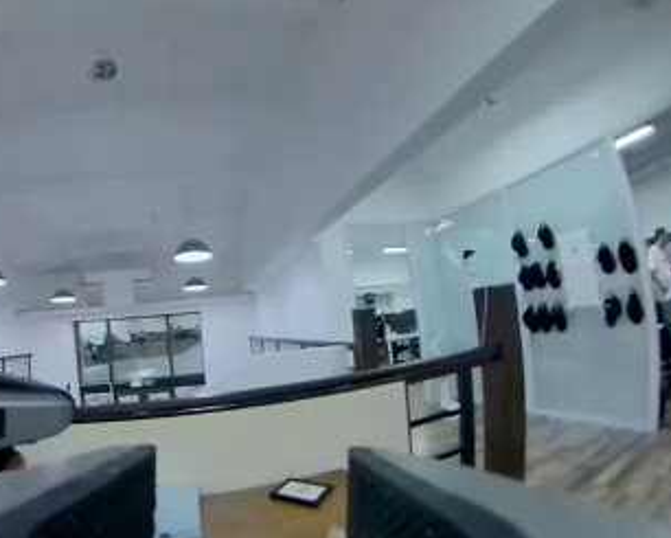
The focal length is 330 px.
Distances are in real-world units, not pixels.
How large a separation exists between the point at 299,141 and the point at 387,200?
1.532 m

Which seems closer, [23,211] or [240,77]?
[240,77]

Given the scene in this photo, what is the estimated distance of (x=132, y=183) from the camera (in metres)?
3.919

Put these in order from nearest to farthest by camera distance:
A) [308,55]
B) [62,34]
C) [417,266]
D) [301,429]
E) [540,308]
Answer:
[301,429] → [62,34] → [308,55] → [540,308] → [417,266]

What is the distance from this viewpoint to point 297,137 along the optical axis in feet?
11.075

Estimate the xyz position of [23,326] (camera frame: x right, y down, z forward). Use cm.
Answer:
(-568.9, 105.2, 433.2)

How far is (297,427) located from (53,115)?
3632mm

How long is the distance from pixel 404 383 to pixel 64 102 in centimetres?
362.8

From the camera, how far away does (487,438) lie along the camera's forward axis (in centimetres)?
149.3

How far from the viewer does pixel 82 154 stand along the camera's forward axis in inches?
120.58

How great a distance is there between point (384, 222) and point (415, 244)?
1.873 ft

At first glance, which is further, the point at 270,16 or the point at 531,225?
the point at 531,225

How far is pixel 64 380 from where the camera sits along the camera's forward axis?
4.552m

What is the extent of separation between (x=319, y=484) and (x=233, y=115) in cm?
358.8

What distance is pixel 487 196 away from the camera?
3.798 metres

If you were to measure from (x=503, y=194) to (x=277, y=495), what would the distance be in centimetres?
371.8

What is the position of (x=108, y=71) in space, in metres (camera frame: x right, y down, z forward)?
(-1.350, -1.285, 1.585)

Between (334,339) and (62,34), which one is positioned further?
(334,339)

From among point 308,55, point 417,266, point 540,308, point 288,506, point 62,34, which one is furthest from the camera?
point 417,266

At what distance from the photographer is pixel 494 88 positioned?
147.4cm

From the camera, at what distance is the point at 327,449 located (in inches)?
40.07

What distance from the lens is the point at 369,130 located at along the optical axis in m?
2.204

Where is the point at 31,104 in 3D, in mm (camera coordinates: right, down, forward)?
(-2785, -1662, 2132)
